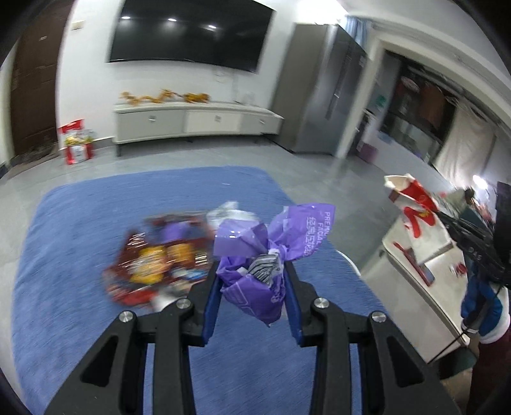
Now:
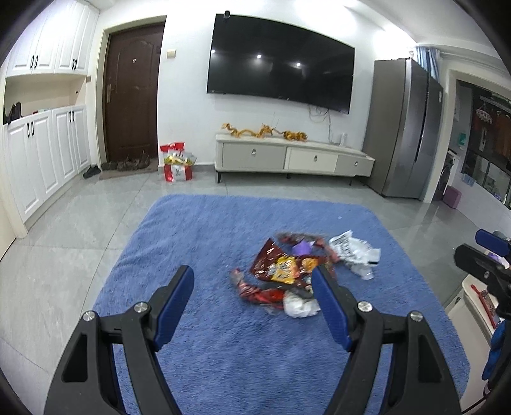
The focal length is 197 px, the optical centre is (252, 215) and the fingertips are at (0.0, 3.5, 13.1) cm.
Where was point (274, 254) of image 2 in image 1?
[136, 247]
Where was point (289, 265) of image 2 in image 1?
[156, 257]
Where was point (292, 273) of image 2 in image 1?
[159, 266]
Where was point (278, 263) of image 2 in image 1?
[141, 256]
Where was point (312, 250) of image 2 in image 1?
[184, 232]
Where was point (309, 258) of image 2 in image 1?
[179, 243]
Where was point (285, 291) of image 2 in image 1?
[157, 290]
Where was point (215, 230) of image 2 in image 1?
[91, 223]
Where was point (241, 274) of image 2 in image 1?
[113, 273]
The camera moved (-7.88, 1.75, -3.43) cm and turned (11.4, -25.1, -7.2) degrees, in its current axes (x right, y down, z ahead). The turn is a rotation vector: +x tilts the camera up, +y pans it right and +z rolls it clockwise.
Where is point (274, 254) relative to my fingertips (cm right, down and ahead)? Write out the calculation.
Match in image 1: (136, 247)
Lens distortion: too large to triangulate
Depth ≈ 28.6 cm
Right of the camera ≈ 3.3 cm
Down from the camera ≈ 5.9 cm
Offset = (right, down, depth) - fingertips = (3.3, 5.9, 28.6) - (0.0, 3.5, 13.1) = (3.3, 2.4, 15.5) cm
Would the fingertips close on that exact spot? no
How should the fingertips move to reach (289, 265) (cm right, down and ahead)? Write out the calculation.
Match in image 1: (156, 257)
Lens distortion: too large to triangulate
Depth ≈ 27.3 cm
Right of the camera ≈ 5.3 cm
Down from the camera ≈ 7.2 cm
Offset = (right, down, depth) - fingertips = (5.3, 7.2, 27.3) - (0.0, 3.5, 13.1) = (5.3, 3.7, 14.2) cm
Would the fingertips close on that exact spot? no
